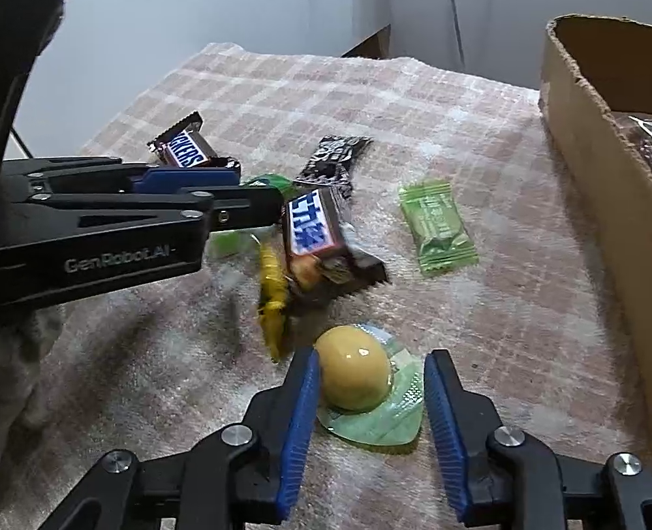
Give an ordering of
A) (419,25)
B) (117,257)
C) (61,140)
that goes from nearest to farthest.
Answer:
(117,257) < (61,140) < (419,25)

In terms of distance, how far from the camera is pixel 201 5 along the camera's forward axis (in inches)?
14.32

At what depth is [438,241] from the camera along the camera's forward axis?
16.0cm

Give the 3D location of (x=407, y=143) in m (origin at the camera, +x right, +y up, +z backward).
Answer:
(0.044, 0.066, -0.208)

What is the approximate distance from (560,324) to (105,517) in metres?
0.150

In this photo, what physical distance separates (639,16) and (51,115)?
28.55 inches

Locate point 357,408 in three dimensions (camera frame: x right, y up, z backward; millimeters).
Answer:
(10, -47, -127)

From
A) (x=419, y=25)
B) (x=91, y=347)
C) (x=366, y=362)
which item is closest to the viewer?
(x=366, y=362)

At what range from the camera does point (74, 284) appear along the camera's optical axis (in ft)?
0.292

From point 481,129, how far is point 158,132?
23.8cm

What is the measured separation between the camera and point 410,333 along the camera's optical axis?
0.143 meters

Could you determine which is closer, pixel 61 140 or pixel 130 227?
pixel 130 227

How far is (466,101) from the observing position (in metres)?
0.224

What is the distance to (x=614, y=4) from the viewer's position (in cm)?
36.6

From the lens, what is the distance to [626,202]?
0.102 meters

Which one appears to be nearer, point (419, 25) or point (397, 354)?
point (397, 354)

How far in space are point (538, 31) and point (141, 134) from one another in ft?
1.889

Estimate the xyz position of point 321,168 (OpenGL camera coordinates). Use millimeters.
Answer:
(-3, 48, -199)

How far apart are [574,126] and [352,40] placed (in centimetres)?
55.0

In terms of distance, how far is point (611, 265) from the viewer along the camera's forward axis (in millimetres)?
130

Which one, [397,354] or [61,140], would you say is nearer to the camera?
[397,354]

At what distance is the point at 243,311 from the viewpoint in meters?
0.166

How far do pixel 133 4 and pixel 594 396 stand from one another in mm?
459
